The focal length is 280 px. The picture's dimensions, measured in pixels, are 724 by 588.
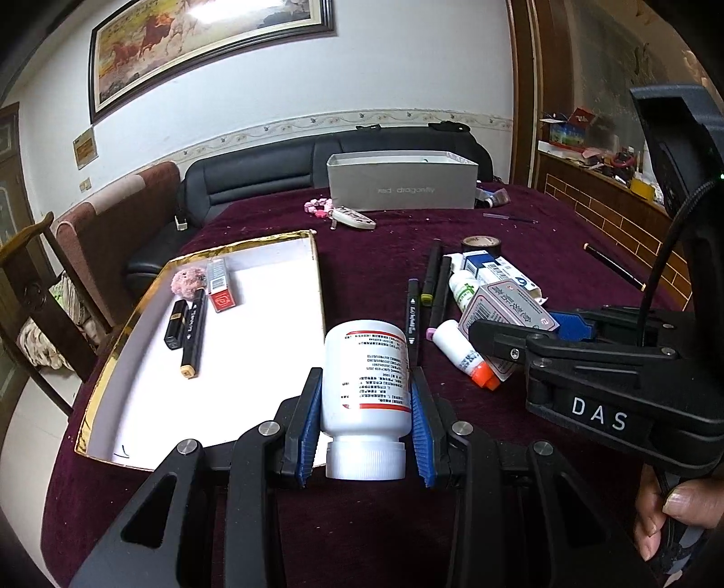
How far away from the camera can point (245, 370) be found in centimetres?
23.5

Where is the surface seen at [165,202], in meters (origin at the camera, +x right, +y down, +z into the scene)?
(-1.198, -0.629, 1.283)

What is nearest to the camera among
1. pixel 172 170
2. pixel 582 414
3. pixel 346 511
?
pixel 582 414

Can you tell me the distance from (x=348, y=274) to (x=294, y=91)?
1.603 meters

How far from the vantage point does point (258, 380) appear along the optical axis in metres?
0.227

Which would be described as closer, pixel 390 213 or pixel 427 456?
pixel 427 456

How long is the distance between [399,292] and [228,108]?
177.2 cm

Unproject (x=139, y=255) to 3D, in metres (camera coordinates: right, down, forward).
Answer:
(-1.120, -0.254, 1.035)

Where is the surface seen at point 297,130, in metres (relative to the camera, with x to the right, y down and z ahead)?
(-0.407, -1.081, 1.424)

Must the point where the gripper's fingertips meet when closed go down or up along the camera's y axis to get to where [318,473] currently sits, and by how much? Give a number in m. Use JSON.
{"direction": "down", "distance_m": 0.079}

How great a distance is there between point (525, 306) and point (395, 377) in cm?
9.4

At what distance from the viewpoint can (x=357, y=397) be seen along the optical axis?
91mm

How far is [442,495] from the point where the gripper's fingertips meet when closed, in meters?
0.103

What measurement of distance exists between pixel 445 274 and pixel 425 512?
0.252m

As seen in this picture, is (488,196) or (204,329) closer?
(204,329)

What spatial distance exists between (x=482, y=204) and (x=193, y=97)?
185.0 cm

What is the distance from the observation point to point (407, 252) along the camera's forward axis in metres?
0.391

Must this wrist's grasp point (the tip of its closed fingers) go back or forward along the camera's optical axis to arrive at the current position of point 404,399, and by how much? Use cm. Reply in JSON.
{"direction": "back", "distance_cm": 3.5}

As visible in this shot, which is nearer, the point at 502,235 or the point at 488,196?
the point at 502,235

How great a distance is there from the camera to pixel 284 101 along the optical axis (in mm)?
1301

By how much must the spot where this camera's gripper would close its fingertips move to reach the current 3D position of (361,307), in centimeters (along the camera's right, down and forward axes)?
(-0.2, -3.3, 16.9)

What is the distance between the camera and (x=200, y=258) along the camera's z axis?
35.8cm

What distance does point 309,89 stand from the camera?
127.3 centimetres

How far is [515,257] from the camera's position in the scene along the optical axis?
0.372m

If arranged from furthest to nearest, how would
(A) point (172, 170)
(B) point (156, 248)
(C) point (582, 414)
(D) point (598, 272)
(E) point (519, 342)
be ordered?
(A) point (172, 170) → (B) point (156, 248) → (D) point (598, 272) → (E) point (519, 342) → (C) point (582, 414)

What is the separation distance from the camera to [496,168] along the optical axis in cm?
161.3

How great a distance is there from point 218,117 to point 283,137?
0.478 m
